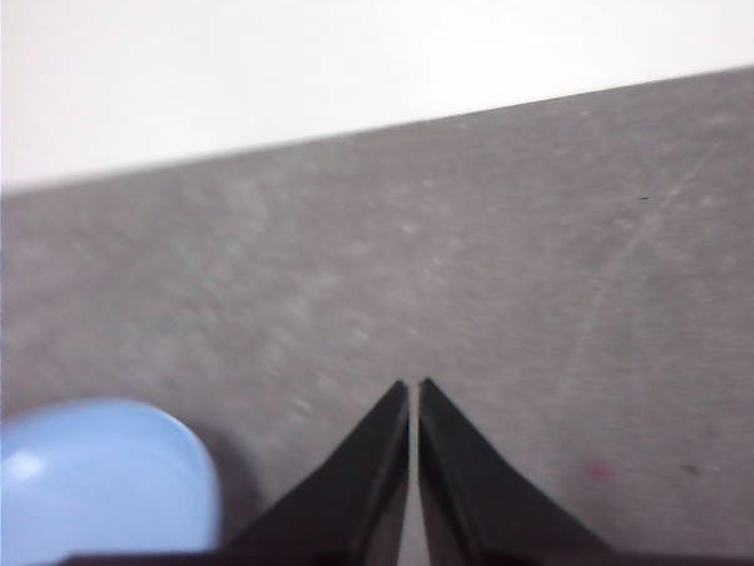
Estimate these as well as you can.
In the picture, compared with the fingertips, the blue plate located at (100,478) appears lower.
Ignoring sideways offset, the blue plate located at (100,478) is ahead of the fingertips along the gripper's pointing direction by 13.2 cm.
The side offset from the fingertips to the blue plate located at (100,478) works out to 16.3 cm to the left.
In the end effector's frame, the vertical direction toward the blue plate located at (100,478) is down.
